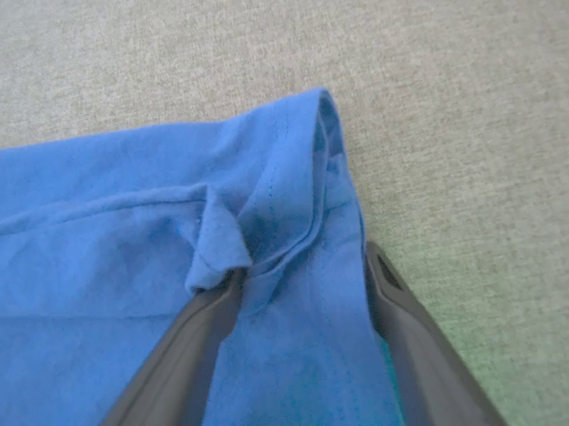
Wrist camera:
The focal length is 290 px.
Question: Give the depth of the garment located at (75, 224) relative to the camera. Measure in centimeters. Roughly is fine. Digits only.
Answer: 10

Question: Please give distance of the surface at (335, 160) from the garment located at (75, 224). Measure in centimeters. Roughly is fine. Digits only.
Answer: 9

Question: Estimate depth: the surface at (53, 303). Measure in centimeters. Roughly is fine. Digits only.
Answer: 10

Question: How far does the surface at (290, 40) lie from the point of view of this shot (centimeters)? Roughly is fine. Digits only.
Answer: 12

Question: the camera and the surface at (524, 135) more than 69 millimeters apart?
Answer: Yes.

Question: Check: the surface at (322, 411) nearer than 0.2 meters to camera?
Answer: Yes.

